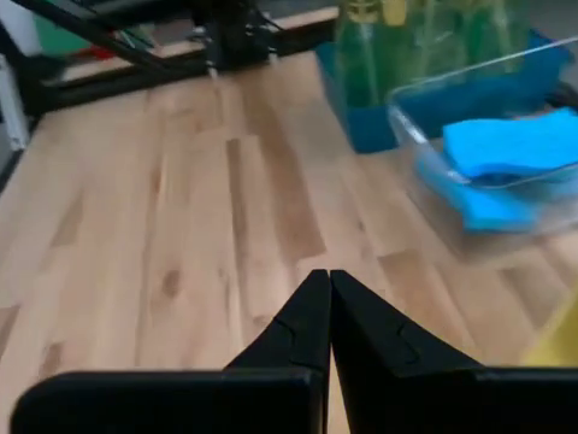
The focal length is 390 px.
1. Is point (39, 377) less than 30 inches from the camera?
[A] No
[B] Yes
B
2. Depth to point (279, 235), please.
[A] 3.8 inches
[B] 7.8 inches
[C] 15.8 inches
[D] 32.1 inches
C
3. Estimate, in the real 3D scene, the distance from point (219, 328) to point (264, 195).
[A] 13.6 inches
[B] 28.2 inches
[C] 6.5 inches
C
4. From point (279, 235), how far is point (149, 252)?
[A] 3.7 inches
[B] 5.5 inches
[C] 8.3 inches
[D] 2.4 inches
B
5. Out of point (559, 128) and point (264, 195), which is closer in?
[A] point (559, 128)
[B] point (264, 195)
A
6. Estimate depth: point (149, 252).
[A] 8.7 inches
[B] 16.4 inches
[C] 30.8 inches
[D] 4.6 inches
B
